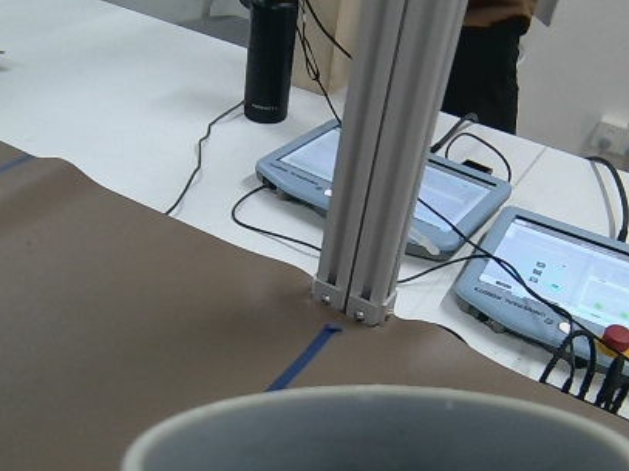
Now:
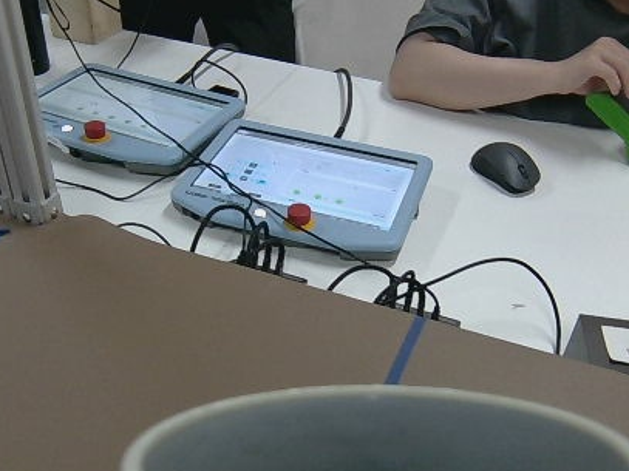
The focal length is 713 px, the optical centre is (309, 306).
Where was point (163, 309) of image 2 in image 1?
hidden
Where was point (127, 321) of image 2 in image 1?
hidden
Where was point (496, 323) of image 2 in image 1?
out of view
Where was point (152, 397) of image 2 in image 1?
out of view
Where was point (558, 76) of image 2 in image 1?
out of view
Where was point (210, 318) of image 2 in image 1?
out of view
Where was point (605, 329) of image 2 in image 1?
out of view
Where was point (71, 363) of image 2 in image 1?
out of view
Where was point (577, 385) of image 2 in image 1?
out of view
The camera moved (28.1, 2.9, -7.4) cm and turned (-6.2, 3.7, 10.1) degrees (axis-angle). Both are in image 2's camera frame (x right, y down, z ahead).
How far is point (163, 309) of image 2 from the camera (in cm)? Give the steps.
Same point in image 1: hidden, so can't triangulate
Depth by eye: about 62.4 cm
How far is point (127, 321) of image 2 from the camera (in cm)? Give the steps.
Same point in image 1: hidden, so can't triangulate
Depth by eye: about 61.0 cm
